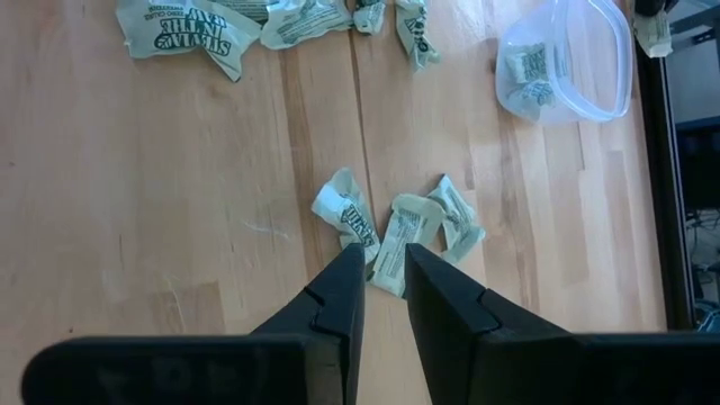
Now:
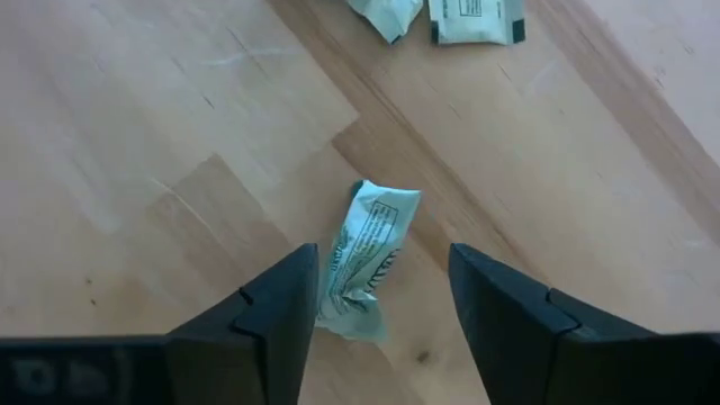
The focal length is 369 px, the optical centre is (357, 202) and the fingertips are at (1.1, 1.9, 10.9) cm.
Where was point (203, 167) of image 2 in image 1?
[205, 286]
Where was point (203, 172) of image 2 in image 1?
[202, 290]
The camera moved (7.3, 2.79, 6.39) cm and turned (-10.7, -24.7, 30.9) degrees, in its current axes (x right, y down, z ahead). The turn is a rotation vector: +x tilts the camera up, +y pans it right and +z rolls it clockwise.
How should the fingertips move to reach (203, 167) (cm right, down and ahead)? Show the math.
Match in image 1: (205, 286)
Lens distortion: small
Corrected for the turn = (205, 286) rotated by (10.7, 24.7, -30.9) degrees = (408, 235)
Disparity in x = 408 - 203 = 205 px
Pixels from centre = 408 - 357 = 51 px
Depth = (focal length · move right - pixels from centre · move ahead) / disparity = (369 · 7.3 - 51 · 6.39) / 205 = (2693.7 - 325.89) / 205 = 2367.81 / 205 = 11.6 cm
Right of the camera = (x - centre x) · depth / focal length = (203 - 357) · 11.6 / 369 = -4.8 cm
Down from the camera = (y - centre y) · depth / focal length = (167 - 202) · 11.6 / 369 = -1.1 cm
Offset = (right, down, depth) - fingertips = (-4.8, -1.1, 11.6) - (1.1, 1.9, 10.9) = (-5.9, -3.0, 0.7) cm
Between the fingers? no
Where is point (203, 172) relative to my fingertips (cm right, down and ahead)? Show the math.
Match in image 1: (202, 290)
Lens distortion: small
Corrected for the turn = (202, 290) rotated by (10.7, 24.7, -30.9) degrees = (408, 239)
Disparity in x = 408 - 203 = 205 px
Pixels from centre = 408 - 357 = 51 px
Depth = (focal length · move right - pixels from centre · move ahead) / disparity = (369 · 7.3 - 51 · 6.39) / 205 = (2693.7 - 325.89) / 205 = 2367.81 / 205 = 11.6 cm
Right of the camera = (x - centre x) · depth / focal length = (203 - 357) · 11.6 / 369 = -4.8 cm
Down from the camera = (y - centre y) · depth / focal length = (172 - 202) · 11.6 / 369 = -0.9 cm
Offset = (right, down, depth) - fingertips = (-4.8, -0.9, 11.6) - (1.1, 1.9, 10.9) = (-5.9, -2.8, 0.7) cm
Between the fingers? no
